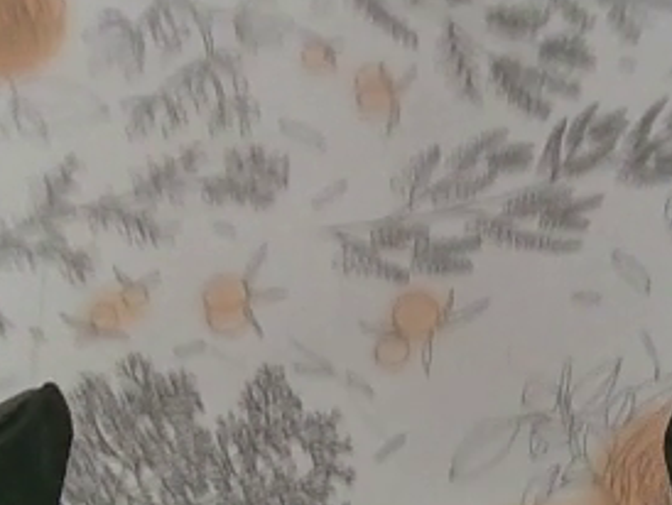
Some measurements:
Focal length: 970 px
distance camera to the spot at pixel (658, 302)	0.236 m
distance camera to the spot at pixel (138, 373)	0.235 m
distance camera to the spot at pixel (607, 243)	0.241 m
